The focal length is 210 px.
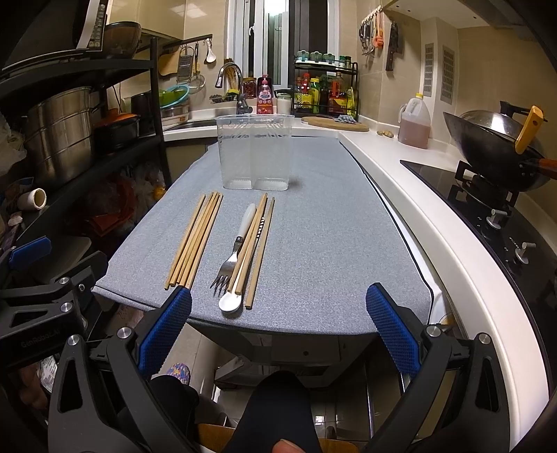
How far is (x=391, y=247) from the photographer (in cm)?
29.4

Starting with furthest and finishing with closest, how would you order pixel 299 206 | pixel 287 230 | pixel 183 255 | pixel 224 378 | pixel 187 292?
pixel 224 378, pixel 299 206, pixel 287 230, pixel 183 255, pixel 187 292

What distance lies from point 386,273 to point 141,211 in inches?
40.41

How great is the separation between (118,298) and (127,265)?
58 millimetres

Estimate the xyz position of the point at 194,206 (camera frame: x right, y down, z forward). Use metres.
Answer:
(-0.160, -0.042, 0.385)

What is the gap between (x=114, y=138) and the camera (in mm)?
603

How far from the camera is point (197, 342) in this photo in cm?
88.2

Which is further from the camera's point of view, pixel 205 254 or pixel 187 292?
pixel 205 254

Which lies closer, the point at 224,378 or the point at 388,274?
the point at 388,274

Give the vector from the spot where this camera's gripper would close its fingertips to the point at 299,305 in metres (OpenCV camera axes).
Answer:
(0.022, 0.046, 0.089)

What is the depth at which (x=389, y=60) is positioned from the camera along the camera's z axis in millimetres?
661

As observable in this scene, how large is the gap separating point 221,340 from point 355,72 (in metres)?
1.47

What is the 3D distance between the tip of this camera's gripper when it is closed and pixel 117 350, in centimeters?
9.9

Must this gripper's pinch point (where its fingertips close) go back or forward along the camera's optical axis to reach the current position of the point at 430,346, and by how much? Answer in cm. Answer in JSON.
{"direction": "back", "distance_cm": 7.5}

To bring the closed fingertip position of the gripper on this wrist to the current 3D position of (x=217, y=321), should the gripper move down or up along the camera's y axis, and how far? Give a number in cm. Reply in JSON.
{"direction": "down", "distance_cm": 6.0}

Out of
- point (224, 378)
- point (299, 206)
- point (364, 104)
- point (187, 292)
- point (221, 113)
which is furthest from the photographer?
point (221, 113)

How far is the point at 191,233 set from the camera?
31.2 cm

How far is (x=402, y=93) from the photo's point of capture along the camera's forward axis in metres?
0.75

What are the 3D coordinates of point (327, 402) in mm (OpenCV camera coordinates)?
(201, 718, 646)

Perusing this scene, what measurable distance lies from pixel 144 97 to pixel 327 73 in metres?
1.10

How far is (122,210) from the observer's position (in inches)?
28.02

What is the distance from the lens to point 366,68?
34.74 inches

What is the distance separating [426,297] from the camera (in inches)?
8.32

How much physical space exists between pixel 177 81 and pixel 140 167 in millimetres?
775

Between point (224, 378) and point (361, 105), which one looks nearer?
point (224, 378)

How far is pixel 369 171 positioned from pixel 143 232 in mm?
519

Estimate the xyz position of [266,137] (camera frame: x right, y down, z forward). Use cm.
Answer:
(-2.3, -17.4, 38.2)
